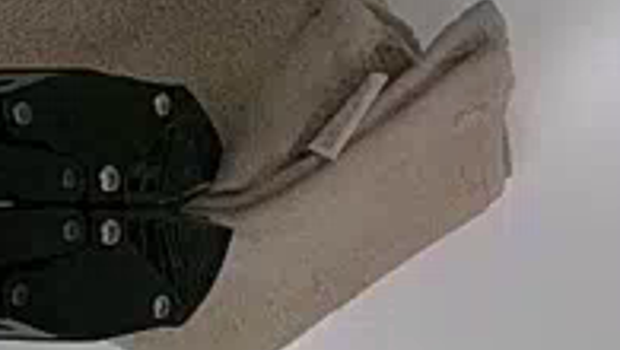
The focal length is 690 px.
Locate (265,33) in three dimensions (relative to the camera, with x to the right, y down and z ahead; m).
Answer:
(-0.016, -0.058, 0.295)

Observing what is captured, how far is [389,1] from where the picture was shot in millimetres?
320

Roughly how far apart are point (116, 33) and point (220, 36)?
0.038 m

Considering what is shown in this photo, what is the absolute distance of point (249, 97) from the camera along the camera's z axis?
298 mm

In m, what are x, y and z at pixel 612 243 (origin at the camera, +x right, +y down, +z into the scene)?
(0.195, 0.044, 0.419)

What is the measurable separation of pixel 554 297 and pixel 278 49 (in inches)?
9.82

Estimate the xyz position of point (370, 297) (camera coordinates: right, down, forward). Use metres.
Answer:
(0.034, 0.069, 0.387)

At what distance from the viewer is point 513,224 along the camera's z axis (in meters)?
0.391

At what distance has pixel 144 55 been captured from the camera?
0.952ft

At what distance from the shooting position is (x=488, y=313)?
415 millimetres

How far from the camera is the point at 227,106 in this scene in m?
0.300

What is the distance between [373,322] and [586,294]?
15.1cm

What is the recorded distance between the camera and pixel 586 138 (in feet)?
1.243

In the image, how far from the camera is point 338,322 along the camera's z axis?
388 millimetres

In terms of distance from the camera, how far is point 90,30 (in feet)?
0.934
